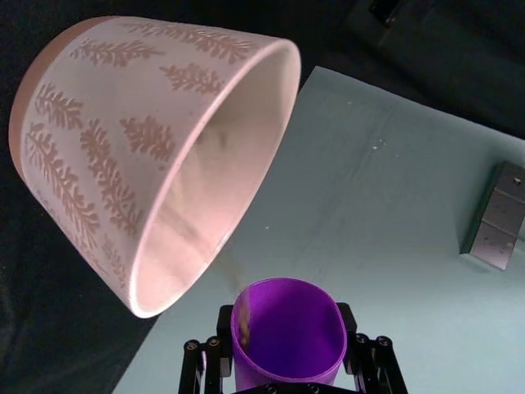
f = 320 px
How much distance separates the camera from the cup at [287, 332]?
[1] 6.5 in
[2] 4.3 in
1
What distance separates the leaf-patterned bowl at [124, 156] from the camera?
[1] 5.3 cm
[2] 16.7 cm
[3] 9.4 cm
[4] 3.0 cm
3
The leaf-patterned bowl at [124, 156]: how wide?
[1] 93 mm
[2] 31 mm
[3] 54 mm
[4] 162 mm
1
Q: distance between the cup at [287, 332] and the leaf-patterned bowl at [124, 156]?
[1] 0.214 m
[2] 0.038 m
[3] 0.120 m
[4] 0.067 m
3
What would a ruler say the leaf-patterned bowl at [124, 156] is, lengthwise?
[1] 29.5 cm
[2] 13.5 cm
2
